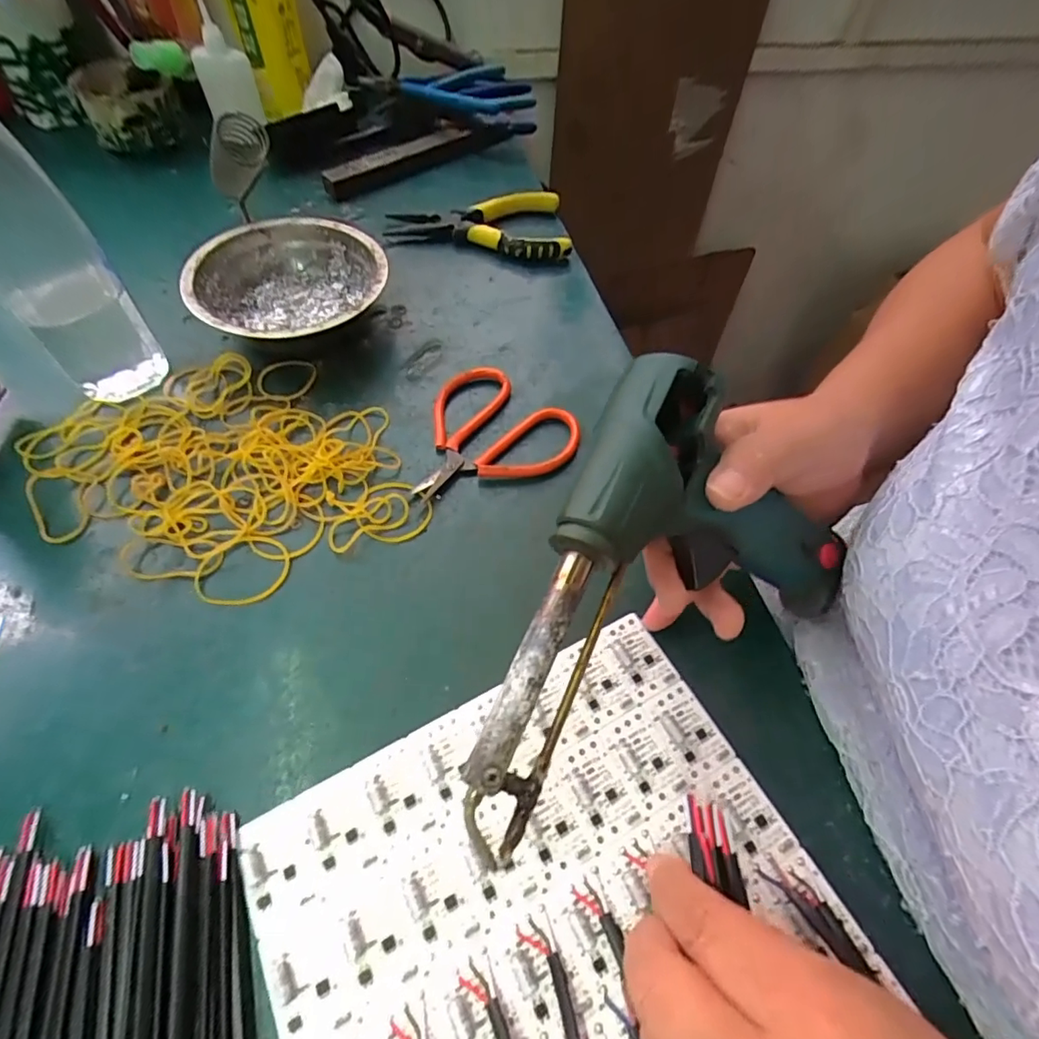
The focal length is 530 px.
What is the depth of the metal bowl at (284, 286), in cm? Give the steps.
Edge pixels: (180, 295), (387, 262)
True size parallel to the image plane ≈ 14.6 cm
Apparent size = √((387 − 180)² + (295 − 262)²) = 210 px
Depth = focal length × true size / apparent size = 530 × 14.6 / 210 = 36.8 cm
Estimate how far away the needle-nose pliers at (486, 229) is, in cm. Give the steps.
Edge pixels: (383, 235), (568, 236)
True size parallel to the image plane ≈ 15.2 cm
Apparent size = √((568 − 383)² + (236 − 235)²) = 185 px
Depth = focal length × true size / apparent size = 530 × 15.2 / 185 = 43.5 cm
